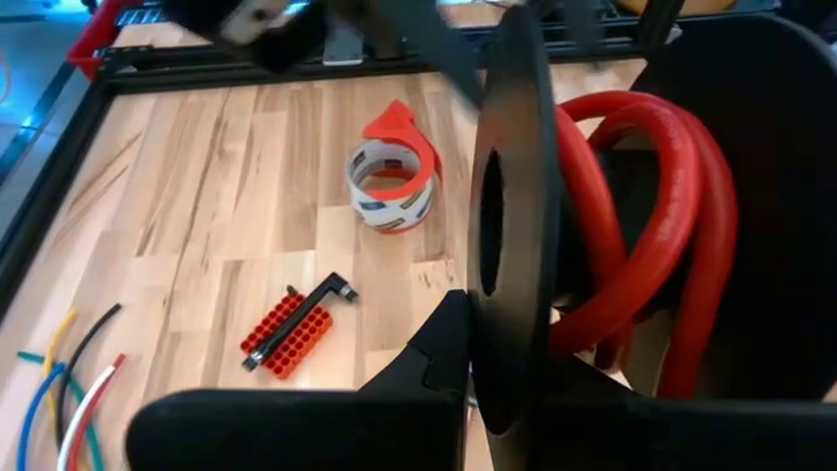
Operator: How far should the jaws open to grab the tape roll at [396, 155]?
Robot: I'd estimate 3.5 in.
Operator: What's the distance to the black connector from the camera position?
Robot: I'd say 14.6 in.
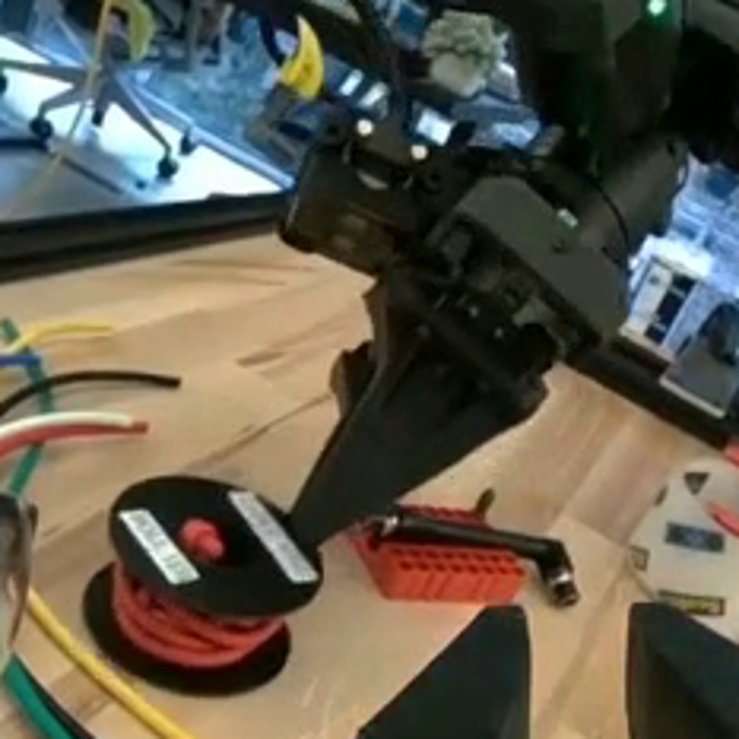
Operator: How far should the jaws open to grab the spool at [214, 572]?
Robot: I'd estimate 2.0 in.
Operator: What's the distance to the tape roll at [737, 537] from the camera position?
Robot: I'd say 17.9 in.
